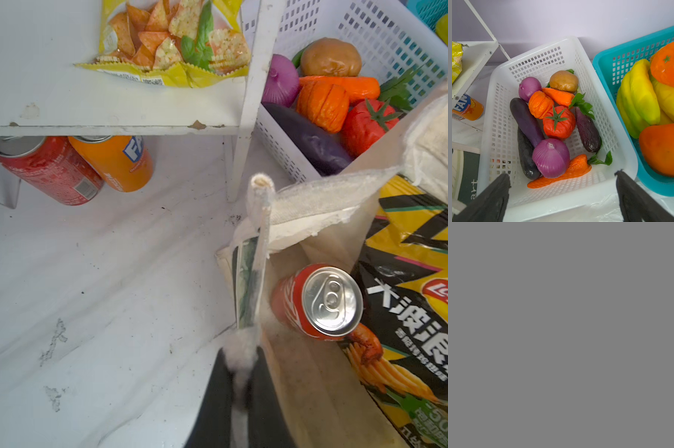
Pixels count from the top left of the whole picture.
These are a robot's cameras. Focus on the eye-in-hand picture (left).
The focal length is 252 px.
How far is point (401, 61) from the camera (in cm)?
35.8
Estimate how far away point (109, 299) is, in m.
0.31
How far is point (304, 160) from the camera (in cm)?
26.7
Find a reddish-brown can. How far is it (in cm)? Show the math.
Position in the image: (327, 302)
Edge pixels: (302, 333), (338, 268)
Apparent size = sqrt((338 - 302)^2 + (333 - 268)^2) = 74 px
Real size ≈ 6.3 cm
Depth = focal length * real size / apparent size = 252 * 6.3 / 74 = 21.5 cm
